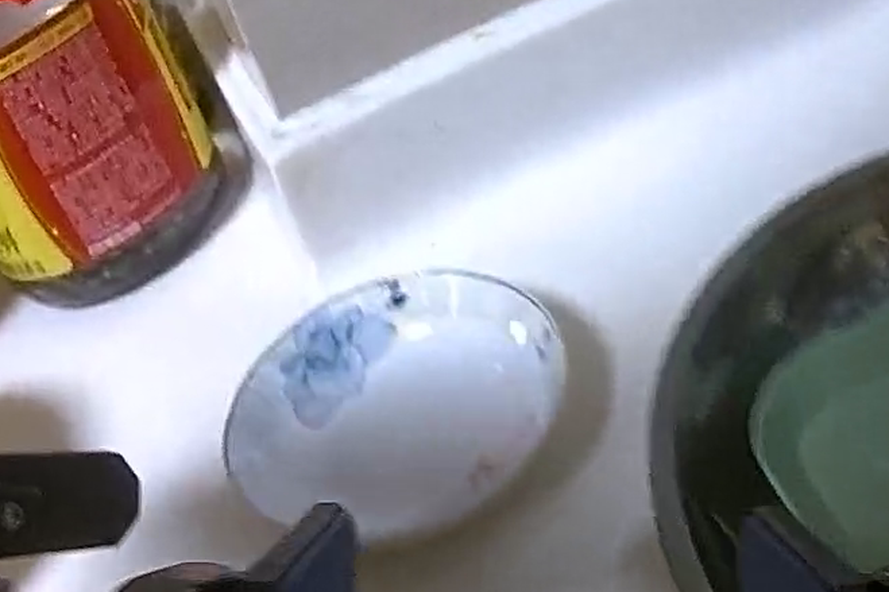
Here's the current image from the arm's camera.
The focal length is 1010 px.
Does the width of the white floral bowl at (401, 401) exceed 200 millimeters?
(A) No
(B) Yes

A

